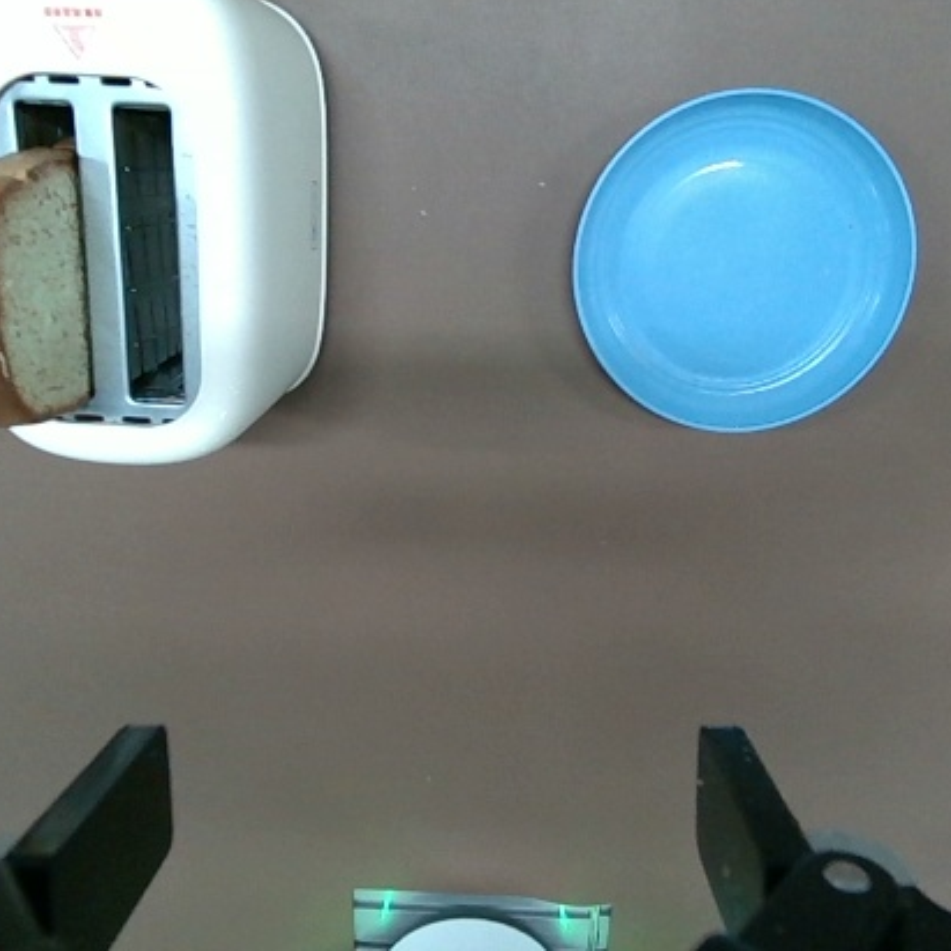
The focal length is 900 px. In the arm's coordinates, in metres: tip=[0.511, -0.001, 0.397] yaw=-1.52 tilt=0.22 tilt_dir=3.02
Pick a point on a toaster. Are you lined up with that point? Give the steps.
Toaster: at (142, 197)
Going straight down, the gripper lands at: (499, 311)
Error right in the image ≈ -0.155 m
Error up in the image ≈ 0.082 m
Image right, in the arm's axes = (cos(yaw), sin(yaw)) = (cos(-1.52), sin(-1.52)) = (0.051, -0.999)
Image up, in the arm's axes = (-sin(yaw), cos(yaw)) = (0.999, 0.051)
Move = error right · image right + error up · image up = -0.155 · (0.051, -0.999) + 0.082 · (0.999, 0.051) = (0.074, 0.159) m
Target = tip + move = (0.511, -0.001) + (0.074, 0.159) = (0.585, 0.158) m
Distance to move = √(0.074² + 0.159²) = 0.175 m
Lined up (within 0.02 m)? 0.175 ≥ 0.02, so no
